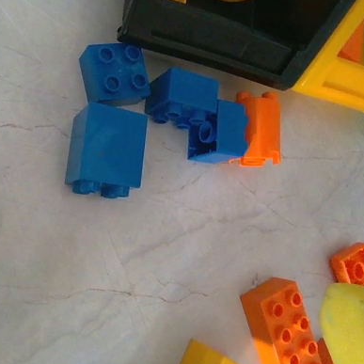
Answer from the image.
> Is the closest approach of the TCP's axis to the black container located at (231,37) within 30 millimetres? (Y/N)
N.
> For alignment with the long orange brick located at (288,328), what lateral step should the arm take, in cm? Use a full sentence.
The side-to-side move that centers the gripper on the long orange brick located at (288,328) is 9.4 centimetres to the right.
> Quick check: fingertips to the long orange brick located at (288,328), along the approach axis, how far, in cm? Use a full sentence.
The gripper's remaining advance to be level with the long orange brick located at (288,328) is 8.7 centimetres.
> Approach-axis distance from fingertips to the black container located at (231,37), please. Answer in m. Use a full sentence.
Counting only the direction the gripper points, the black container located at (231,37) is ahead of the jaw tips by 0.147 metres.
